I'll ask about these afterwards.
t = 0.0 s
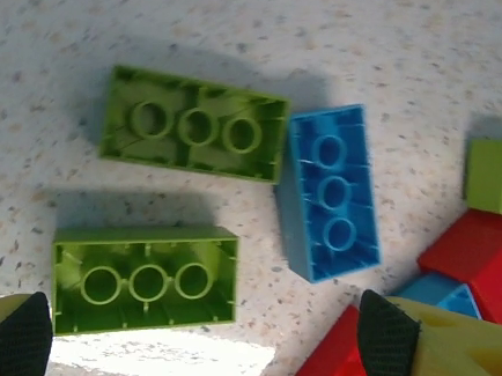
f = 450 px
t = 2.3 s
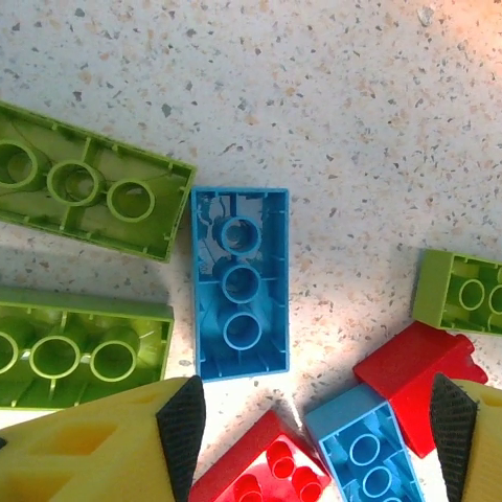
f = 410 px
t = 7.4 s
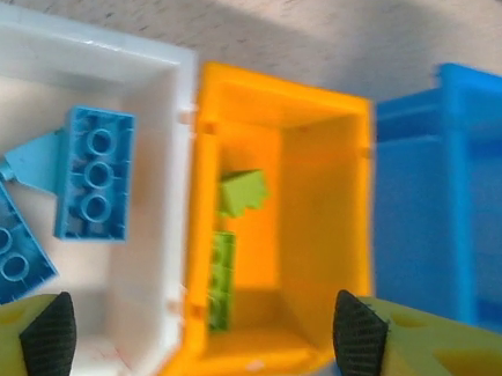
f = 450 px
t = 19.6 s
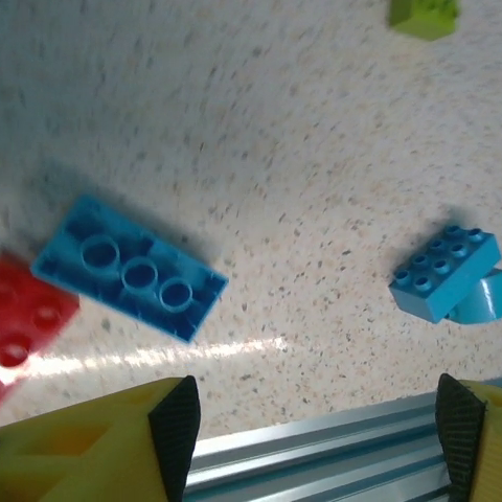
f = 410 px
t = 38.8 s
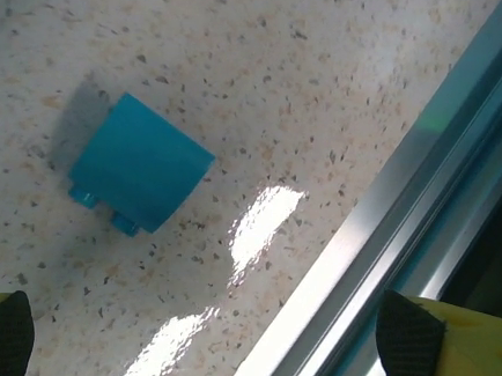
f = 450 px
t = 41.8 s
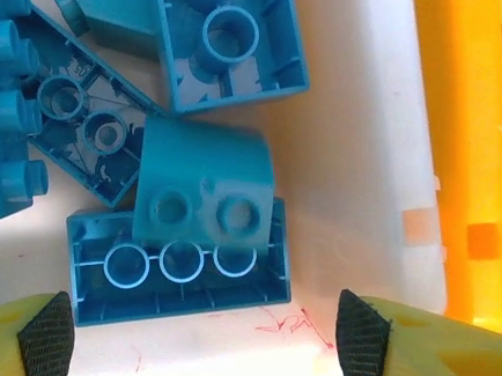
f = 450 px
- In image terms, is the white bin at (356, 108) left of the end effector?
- no
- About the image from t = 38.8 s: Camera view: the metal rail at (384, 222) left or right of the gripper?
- right
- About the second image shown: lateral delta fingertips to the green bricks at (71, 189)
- 78 millimeters left
